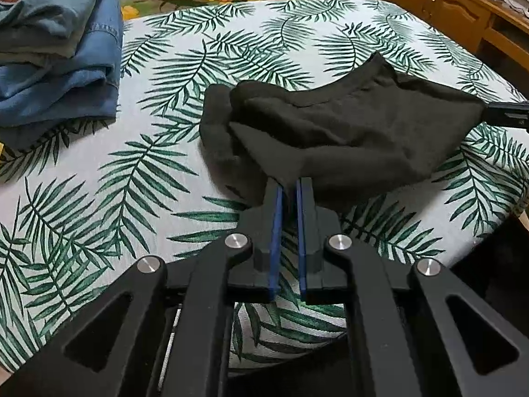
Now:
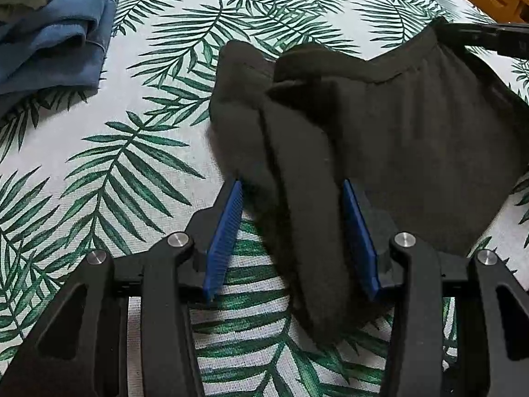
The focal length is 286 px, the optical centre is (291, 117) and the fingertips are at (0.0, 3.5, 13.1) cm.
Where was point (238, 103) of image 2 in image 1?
[219, 125]
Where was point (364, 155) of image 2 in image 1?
[314, 160]
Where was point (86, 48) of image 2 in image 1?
[105, 87]
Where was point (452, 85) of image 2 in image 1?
[385, 103]
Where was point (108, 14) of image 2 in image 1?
[117, 59]
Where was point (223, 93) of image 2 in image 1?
[208, 118]
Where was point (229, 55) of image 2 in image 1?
[212, 92]
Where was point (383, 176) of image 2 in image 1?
[331, 177]
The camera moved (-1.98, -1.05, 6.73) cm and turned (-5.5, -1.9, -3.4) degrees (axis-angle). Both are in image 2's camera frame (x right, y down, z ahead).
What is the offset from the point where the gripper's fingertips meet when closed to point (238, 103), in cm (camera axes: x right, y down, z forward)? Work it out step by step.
Same point in image 1: (219, 125)
Lens distortion: small
Without the rotation = (219, 125) rotated by (5.5, 1.9, 3.4) degrees = (229, 94)
Disparity in x = 229 - 238 = -9 px, too small to triangulate
Depth ≈ 14.5 cm
Right of the camera = (x - centre x) × depth / focal length = (238 - 291) × 14.5 / 286 = -2.7 cm
Down from the camera = (y - centre y) × depth / focal length = (103 - 117) × 14.5 / 286 = -0.7 cm
Offset = (right, down, depth) - fingertips = (-2.7, -0.7, 14.5) - (0.0, 3.5, 13.1) = (-2.7, -4.2, 1.4) cm
Is that point where the fingertips would close? no
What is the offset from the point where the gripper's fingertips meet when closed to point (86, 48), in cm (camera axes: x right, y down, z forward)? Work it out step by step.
Same point in image 1: (105, 87)
Lens distortion: too large to triangulate
Depth ≈ 15.3 cm
Right of the camera ≈ -14.0 cm
Down from the camera ≈ -4.7 cm
Offset = (right, down, depth) - fingertips = (-14.0, -4.7, 15.3) - (0.0, 3.5, 13.1) = (-14.0, -8.2, 2.2) cm
Is that point where the fingertips would close? no
